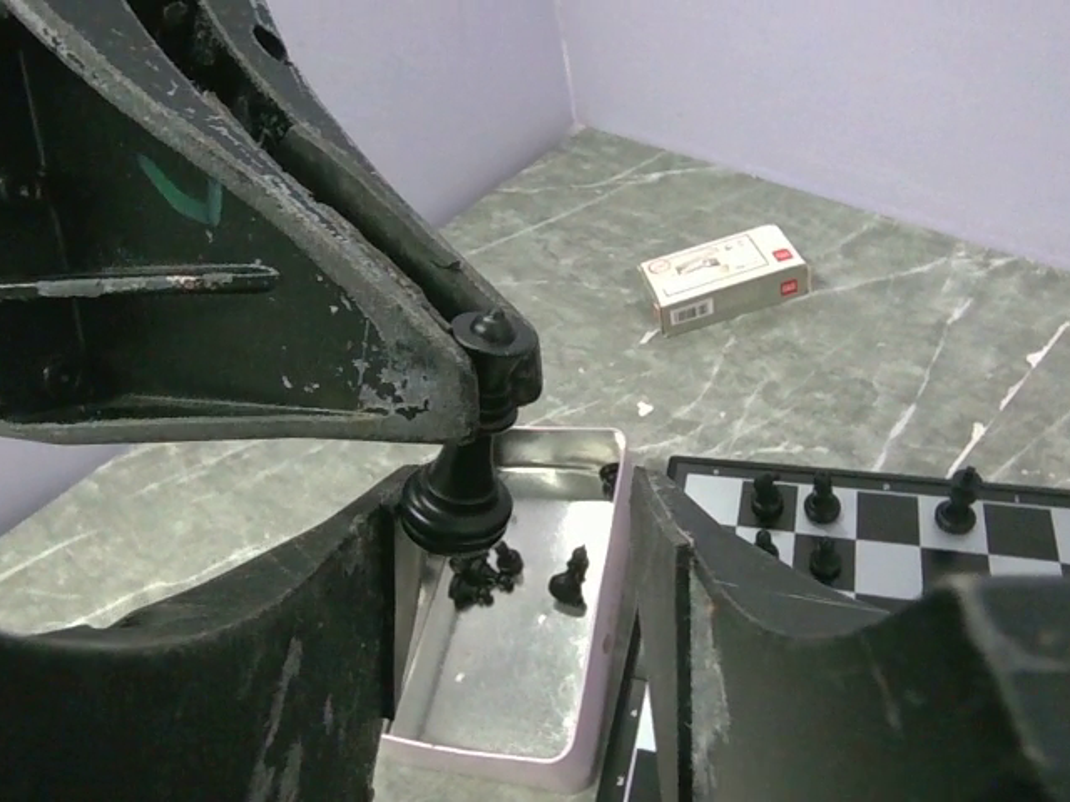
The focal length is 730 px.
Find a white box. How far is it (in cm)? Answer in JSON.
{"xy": [738, 274], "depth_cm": 52.6}
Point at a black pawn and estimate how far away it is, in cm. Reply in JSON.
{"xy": [953, 517], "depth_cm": 37.8}
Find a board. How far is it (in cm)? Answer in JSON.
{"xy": [1047, 533], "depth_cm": 36.8}
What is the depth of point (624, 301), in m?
0.58
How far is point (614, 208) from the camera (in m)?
0.68
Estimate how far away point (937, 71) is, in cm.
49.9
